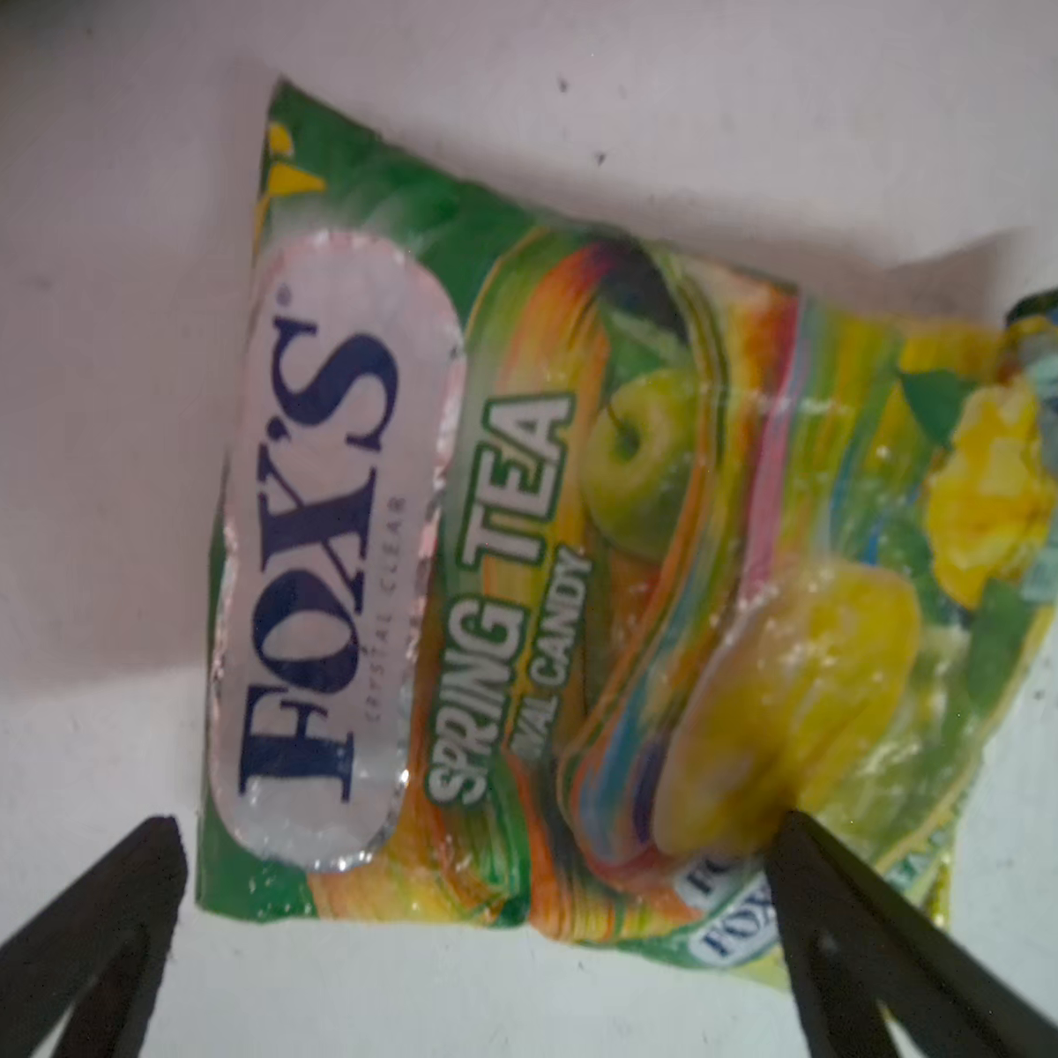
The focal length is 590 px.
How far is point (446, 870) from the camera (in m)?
0.106
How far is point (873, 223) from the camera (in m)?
0.101
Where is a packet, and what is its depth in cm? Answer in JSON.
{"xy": [704, 614], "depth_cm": 8.2}
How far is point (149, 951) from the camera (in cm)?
8.6
